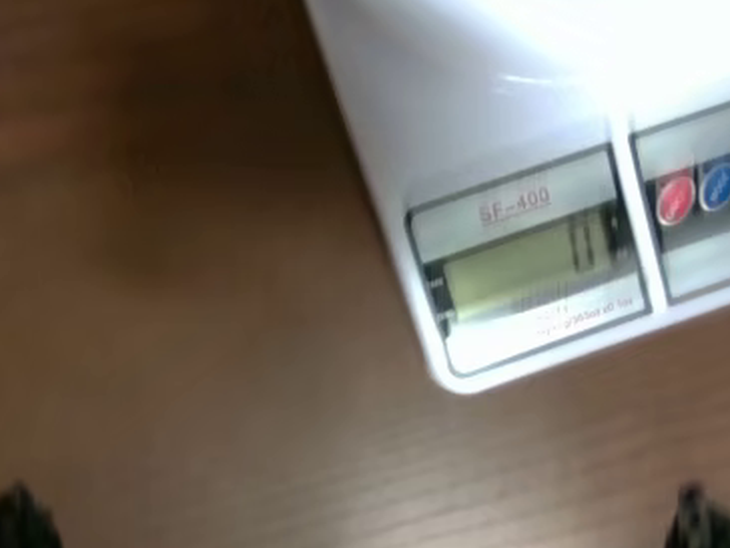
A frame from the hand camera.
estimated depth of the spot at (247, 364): 21.8 centimeters
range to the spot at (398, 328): 22.0 centimeters
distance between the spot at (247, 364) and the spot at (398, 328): 5.2 centimeters
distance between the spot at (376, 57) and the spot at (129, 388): 13.3 centimeters
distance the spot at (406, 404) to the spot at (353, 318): 3.4 centimeters
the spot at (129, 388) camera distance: 21.6 centimeters
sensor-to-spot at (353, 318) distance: 22.0 centimeters
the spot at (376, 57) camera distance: 19.5 centimeters
